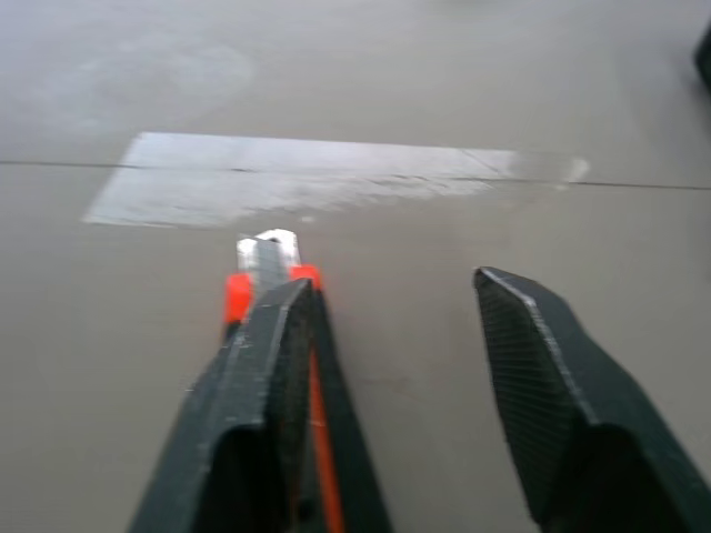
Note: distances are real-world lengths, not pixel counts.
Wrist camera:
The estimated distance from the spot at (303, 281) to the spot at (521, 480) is 6.0 centimeters.
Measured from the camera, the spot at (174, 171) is 17.4 centimeters away.
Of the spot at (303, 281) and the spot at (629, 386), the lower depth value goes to the spot at (629, 386).
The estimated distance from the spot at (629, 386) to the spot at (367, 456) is 5.9 centimeters.
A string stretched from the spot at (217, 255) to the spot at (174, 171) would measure 5.4 centimeters.
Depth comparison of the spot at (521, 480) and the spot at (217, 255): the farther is the spot at (217, 255).
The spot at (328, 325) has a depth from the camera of 11.7 centimeters.
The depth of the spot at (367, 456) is 10.0 centimeters.
